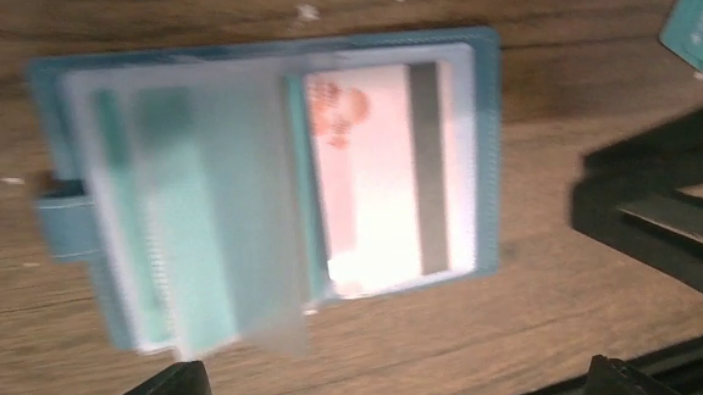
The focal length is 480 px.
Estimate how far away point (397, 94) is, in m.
0.175
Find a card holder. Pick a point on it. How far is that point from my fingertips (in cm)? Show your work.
Where the fingertips would meet: pixel (398, 388), depth ≈ 9.5 cm
Card holder: pixel (188, 145), depth ≈ 14.9 cm
Forward = object depth - fingertip depth = 14.9 - 9.5 = 5.4 cm
Right of the fingertips ≈ -6.5 cm
Down from the fingertips ≈ -5.6 cm
Distance = √(forward² + right² + down²) = √(5.4² + (-6.5)² + (-5.6)²) = 10.1 cm
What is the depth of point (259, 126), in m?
0.158
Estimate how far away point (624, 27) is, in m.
0.208
